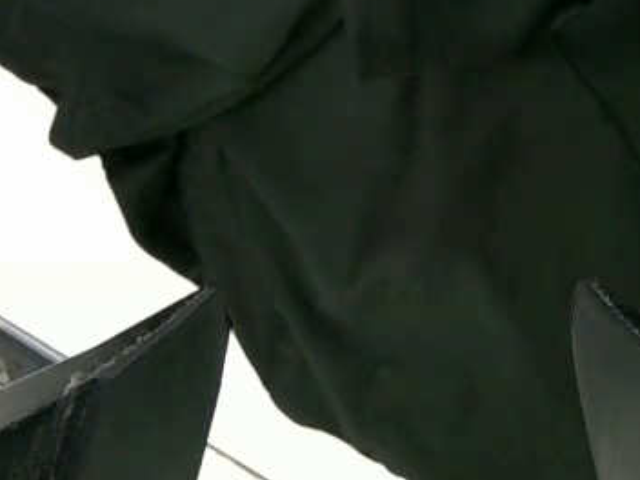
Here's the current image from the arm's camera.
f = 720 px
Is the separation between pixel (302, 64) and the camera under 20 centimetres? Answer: no
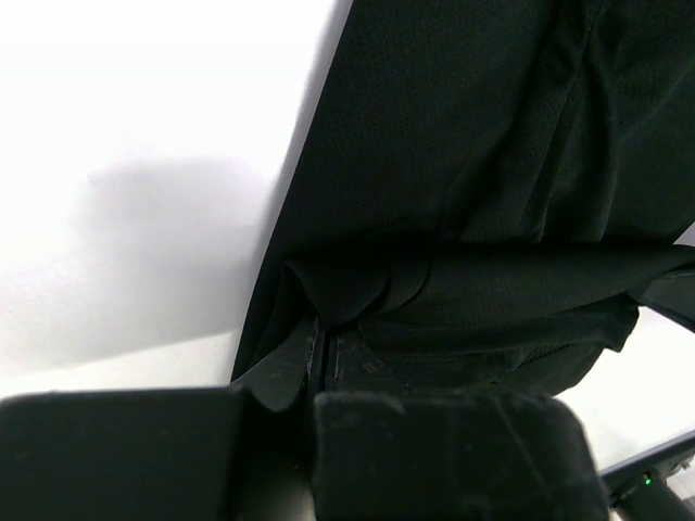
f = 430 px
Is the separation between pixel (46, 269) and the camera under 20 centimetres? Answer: yes
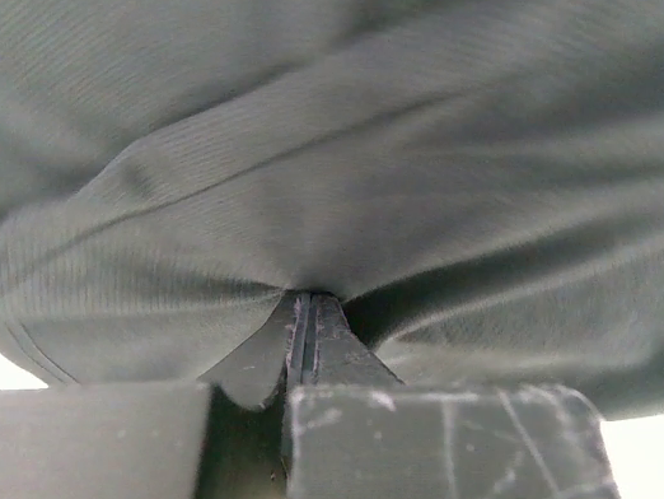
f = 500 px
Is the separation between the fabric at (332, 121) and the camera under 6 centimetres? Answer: no
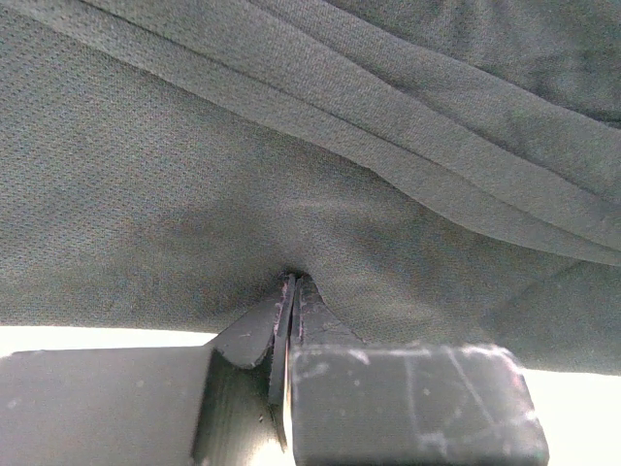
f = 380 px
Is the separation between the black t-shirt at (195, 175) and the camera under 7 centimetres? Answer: no
